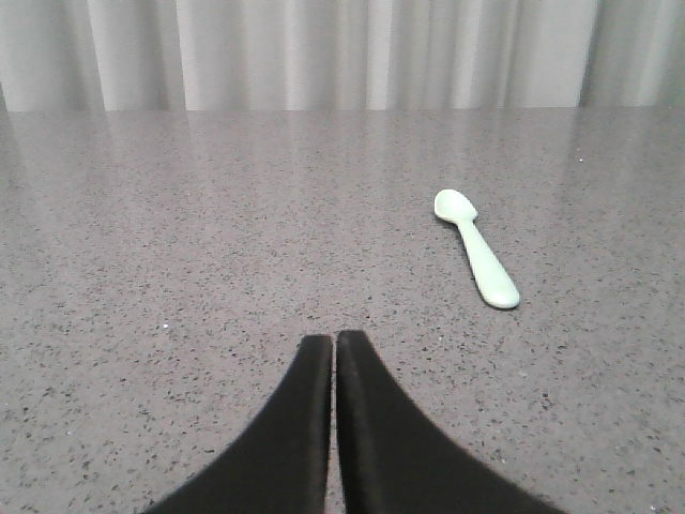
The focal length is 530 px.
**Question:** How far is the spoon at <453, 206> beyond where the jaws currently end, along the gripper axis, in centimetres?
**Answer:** 30.3 centimetres

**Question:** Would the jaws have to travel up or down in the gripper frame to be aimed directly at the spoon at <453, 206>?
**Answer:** down

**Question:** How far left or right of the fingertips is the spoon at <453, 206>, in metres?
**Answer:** right by 0.104 metres

